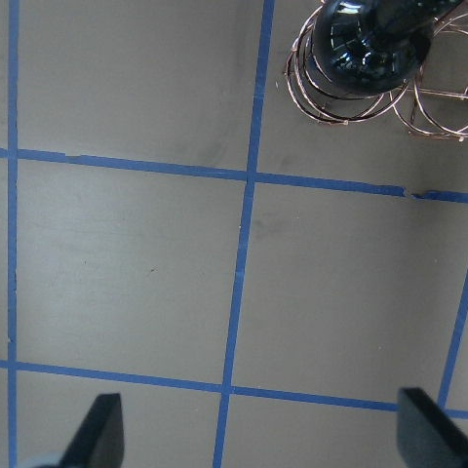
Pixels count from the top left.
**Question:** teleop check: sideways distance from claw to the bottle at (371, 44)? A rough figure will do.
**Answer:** Right 7 cm.

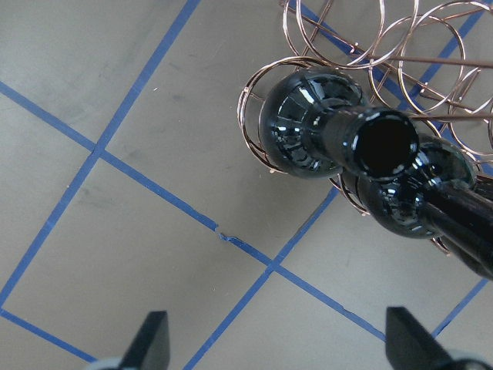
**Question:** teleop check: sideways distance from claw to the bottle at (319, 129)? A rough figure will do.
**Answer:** Right 3 cm.

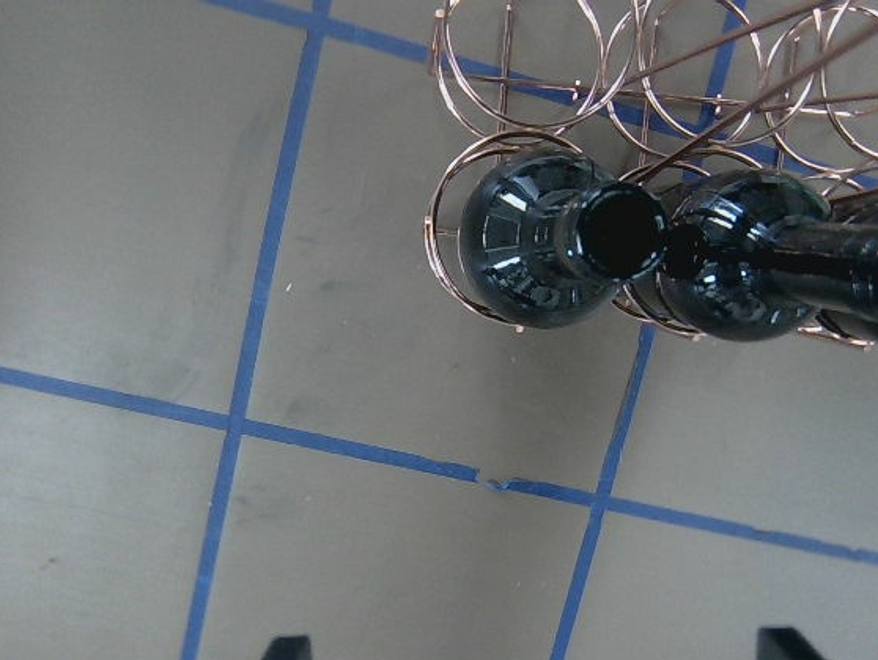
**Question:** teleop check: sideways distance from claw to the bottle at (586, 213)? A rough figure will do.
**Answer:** Right 2 cm.

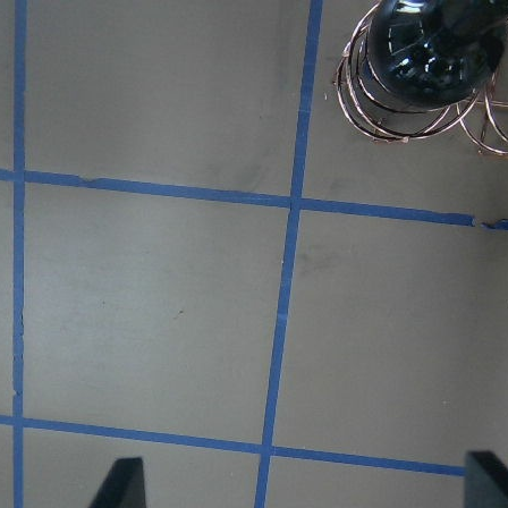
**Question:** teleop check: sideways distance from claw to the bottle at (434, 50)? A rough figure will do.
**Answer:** Right 7 cm.

